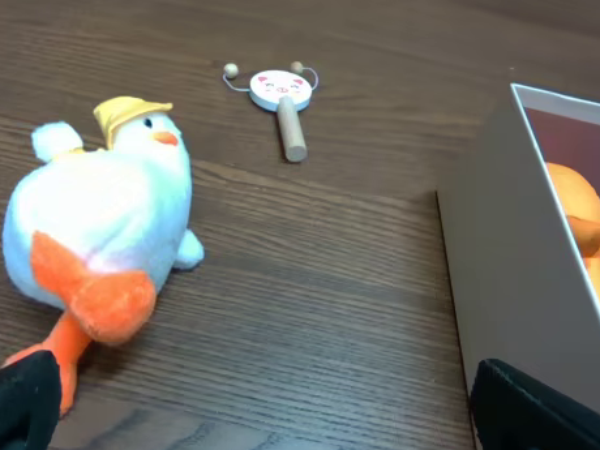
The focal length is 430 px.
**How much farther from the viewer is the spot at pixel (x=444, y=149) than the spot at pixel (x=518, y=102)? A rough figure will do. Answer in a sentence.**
The spot at pixel (x=444, y=149) sits 114 mm further back.

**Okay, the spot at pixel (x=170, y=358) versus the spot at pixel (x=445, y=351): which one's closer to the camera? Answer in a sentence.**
I'd say the spot at pixel (x=170, y=358).

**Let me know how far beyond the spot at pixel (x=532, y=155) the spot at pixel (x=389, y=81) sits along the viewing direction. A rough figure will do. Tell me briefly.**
182 mm farther.

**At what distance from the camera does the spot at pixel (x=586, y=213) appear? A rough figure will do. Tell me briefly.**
Looks like 236 mm.

